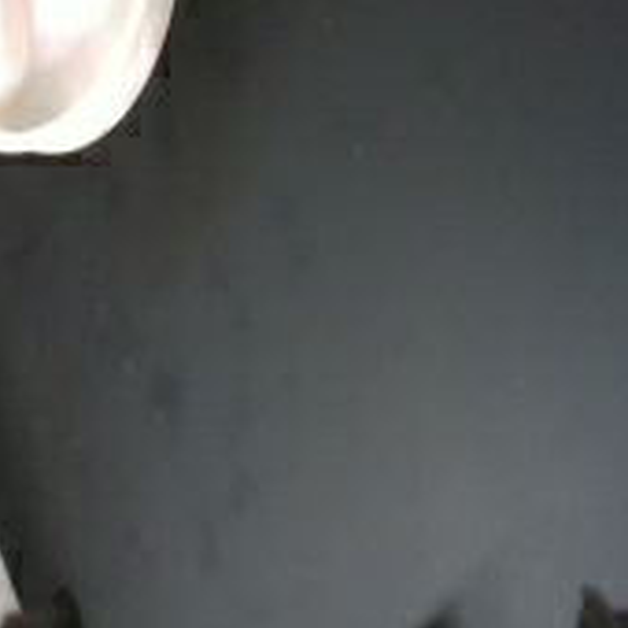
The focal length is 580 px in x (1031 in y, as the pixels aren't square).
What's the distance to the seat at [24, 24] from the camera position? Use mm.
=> 194 millimetres
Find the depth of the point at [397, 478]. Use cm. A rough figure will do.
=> 23 centimetres
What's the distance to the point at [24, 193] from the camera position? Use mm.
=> 214 millimetres
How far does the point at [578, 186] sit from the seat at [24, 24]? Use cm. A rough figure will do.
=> 20 centimetres
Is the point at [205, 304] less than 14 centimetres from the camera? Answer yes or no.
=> No
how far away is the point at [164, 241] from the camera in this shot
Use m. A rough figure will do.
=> 0.22 metres
